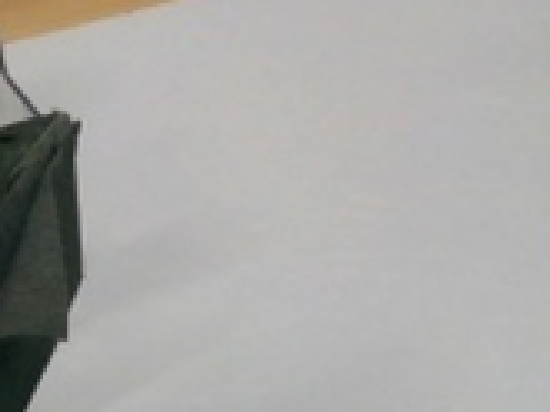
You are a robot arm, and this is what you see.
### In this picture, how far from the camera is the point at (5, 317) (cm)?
7.7 centimeters

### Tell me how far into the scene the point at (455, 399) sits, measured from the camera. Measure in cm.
29.3 centimeters

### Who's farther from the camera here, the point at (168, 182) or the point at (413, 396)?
The point at (168, 182)

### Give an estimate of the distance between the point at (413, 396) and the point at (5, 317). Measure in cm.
23.6 centimeters

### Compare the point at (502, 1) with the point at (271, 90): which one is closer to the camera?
The point at (271, 90)

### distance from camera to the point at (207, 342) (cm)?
29.4 centimeters

